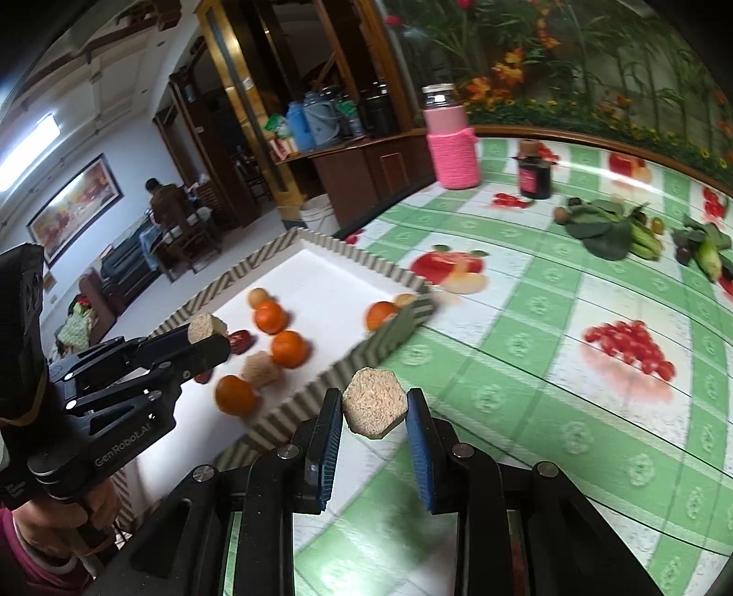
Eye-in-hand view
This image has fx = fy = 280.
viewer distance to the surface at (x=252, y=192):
3.7 meters.
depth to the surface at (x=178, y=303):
2.3 meters.
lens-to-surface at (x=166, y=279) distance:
3.1 meters.
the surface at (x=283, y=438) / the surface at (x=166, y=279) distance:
4.0 meters.
